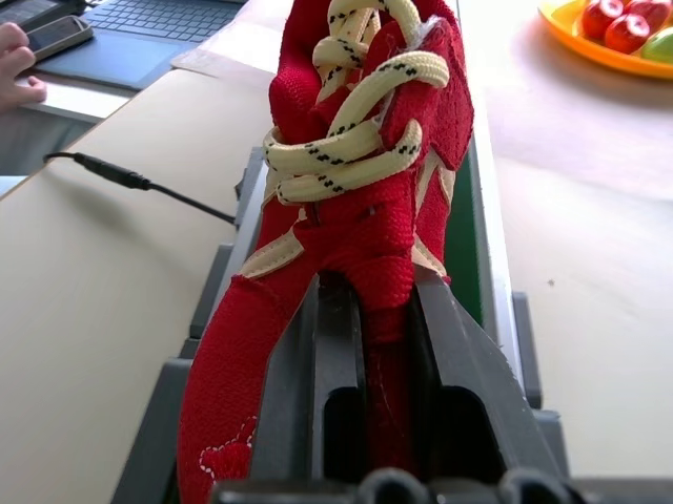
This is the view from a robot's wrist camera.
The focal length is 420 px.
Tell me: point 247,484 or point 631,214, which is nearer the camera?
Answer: point 247,484
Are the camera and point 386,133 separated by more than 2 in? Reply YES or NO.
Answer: YES
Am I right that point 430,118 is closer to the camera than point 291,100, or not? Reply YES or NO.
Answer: YES
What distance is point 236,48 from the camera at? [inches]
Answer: 13.5
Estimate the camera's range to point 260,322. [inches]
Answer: 3.9
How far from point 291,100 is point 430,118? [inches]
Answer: 1.6
